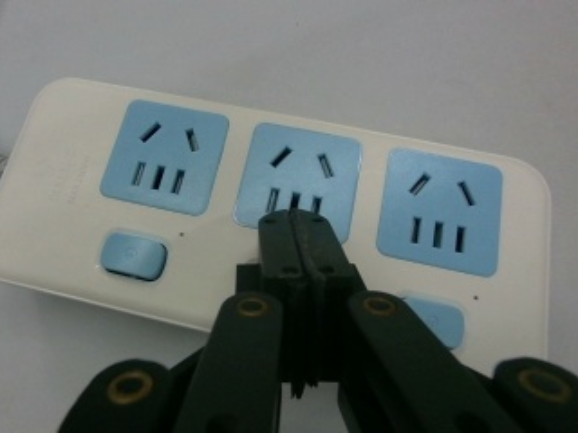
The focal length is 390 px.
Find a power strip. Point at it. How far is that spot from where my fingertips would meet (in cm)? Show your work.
Where the fingertips would meet: pixel (291, 242), depth ≈ 11.4 cm
Power strip: pixel (147, 175), depth ≈ 12.1 cm
Forward = object depth − fingertip depth = 12.1 − 11.4 = 0.7 cm
Right of the fingertips ≈ -4.4 cm
Down from the fingertips ≈ -2.0 cm
Distance = √(forward² + right² + down²) = √(0.7² + (-4.4)² + (-2.0)²) = 4.9 cm
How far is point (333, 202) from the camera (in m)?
0.12
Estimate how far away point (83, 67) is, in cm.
16.9
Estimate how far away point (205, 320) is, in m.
0.11
